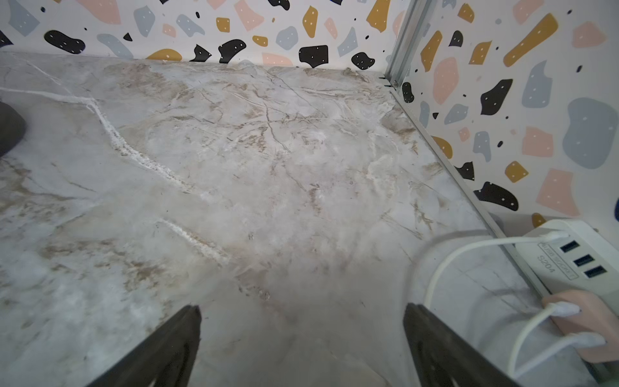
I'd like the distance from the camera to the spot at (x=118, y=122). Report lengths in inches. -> Looks like 9 inches.
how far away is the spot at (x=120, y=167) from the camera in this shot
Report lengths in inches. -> 8 inches from the camera.
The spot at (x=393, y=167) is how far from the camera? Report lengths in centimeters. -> Around 25 centimeters.
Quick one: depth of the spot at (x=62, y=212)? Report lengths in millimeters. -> Looks like 171 millimeters.
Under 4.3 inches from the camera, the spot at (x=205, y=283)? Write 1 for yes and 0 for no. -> 0
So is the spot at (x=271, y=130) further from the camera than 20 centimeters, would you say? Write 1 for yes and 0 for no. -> 1
